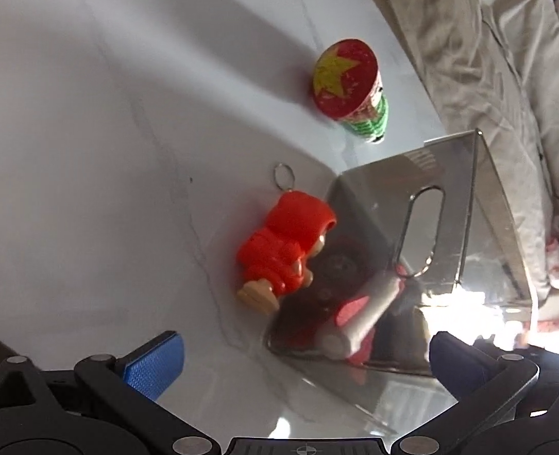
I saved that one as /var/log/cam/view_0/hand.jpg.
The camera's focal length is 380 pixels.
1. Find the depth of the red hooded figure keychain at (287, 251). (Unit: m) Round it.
Roughly 0.25 meters from the viewpoint.
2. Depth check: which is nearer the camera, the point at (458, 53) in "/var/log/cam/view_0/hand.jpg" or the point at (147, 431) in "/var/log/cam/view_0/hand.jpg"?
The point at (147, 431) in "/var/log/cam/view_0/hand.jpg" is in front.
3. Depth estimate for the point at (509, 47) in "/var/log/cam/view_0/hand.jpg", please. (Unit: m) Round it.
1.21 meters from the camera.
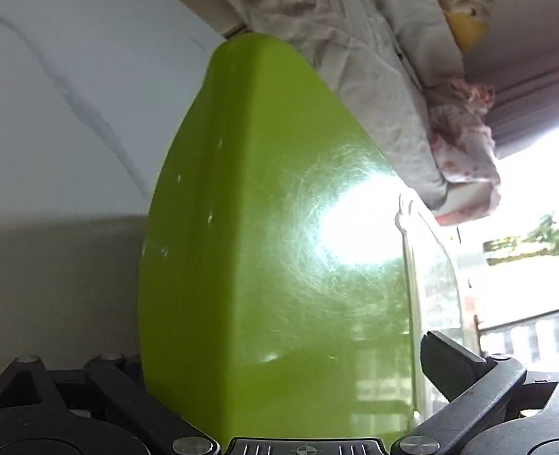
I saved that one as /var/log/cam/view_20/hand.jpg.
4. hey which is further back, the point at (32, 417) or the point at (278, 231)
The point at (278, 231) sits farther back.
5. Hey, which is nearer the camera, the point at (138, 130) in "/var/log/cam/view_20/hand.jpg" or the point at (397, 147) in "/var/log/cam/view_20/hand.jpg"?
I'd say the point at (138, 130) in "/var/log/cam/view_20/hand.jpg".
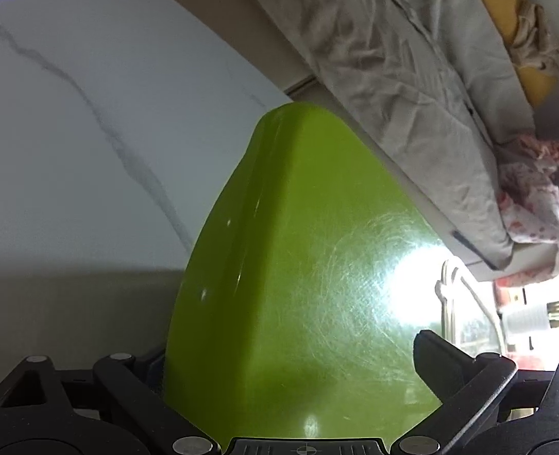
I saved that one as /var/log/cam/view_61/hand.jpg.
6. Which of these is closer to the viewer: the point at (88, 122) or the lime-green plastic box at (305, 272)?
The lime-green plastic box at (305, 272) is in front.
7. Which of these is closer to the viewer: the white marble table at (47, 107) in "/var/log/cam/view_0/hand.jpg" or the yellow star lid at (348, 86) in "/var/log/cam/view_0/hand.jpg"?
The white marble table is closest.
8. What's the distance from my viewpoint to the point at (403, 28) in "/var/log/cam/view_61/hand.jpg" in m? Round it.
0.96 meters from the camera.
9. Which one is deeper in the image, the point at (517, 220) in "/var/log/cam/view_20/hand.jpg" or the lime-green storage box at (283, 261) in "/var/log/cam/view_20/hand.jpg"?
The point at (517, 220) in "/var/log/cam/view_20/hand.jpg" is more distant.
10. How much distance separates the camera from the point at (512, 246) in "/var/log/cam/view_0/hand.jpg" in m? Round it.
That's 0.36 meters.
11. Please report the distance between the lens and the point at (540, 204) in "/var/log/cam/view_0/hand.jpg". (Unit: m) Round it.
Estimated at 1.21 meters.
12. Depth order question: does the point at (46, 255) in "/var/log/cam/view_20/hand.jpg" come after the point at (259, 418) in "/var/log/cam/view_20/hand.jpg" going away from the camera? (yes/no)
Yes
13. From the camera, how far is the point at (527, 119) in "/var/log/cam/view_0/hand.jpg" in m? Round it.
Its depth is about 1.19 meters.
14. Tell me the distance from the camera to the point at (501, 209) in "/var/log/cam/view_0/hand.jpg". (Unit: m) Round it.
Approximately 0.33 meters.
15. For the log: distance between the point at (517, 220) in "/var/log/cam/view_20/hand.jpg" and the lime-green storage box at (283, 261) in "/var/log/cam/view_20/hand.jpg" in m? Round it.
About 3.10 meters, straight-line.
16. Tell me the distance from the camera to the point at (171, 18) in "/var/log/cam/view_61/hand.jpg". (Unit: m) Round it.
It's 0.32 meters away.
